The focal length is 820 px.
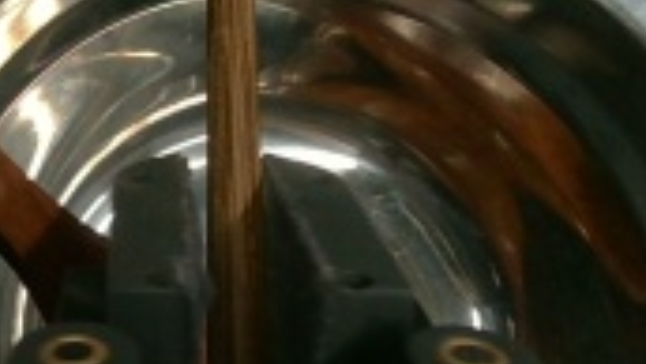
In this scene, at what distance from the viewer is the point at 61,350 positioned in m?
0.07

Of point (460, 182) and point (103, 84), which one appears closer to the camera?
point (103, 84)

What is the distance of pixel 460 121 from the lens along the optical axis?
0.487ft

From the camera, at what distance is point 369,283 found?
8.0 centimetres

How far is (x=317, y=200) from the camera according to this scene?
0.10 m

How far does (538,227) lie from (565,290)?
0.037 ft

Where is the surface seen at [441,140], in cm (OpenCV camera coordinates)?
(2.0, -0.7, 15.1)

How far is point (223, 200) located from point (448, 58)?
59mm

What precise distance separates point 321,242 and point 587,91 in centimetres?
7.0

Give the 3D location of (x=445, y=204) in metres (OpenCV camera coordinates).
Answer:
(0.021, 0.004, 0.152)

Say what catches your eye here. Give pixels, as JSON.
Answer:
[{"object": "thin stick", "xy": [227, 58]}]

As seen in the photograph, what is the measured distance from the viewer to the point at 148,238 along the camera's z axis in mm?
84

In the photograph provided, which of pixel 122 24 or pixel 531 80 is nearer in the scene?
pixel 122 24

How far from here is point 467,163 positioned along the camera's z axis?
15.1 centimetres

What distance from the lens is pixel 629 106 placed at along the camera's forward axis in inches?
5.39

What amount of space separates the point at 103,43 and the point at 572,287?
0.09 metres

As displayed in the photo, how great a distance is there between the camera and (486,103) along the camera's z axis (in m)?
0.14
